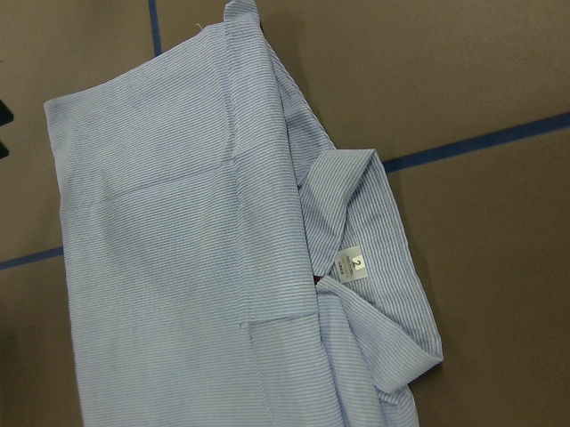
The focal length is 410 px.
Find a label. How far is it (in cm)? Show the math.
Position in the image: (349, 260)
Endpoints: (345, 249), (354, 279)
Span in the image = sqrt((354 - 345)^2 + (279 - 249)^2) = 31 px
Physical span ≈ 2.4 cm
Distance from the camera = focal length * physical span / span in the image = 410 * 2.4 / 31 = 31.7 cm
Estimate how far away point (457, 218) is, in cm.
29.8
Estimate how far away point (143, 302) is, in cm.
41.7
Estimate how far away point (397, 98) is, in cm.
32.4
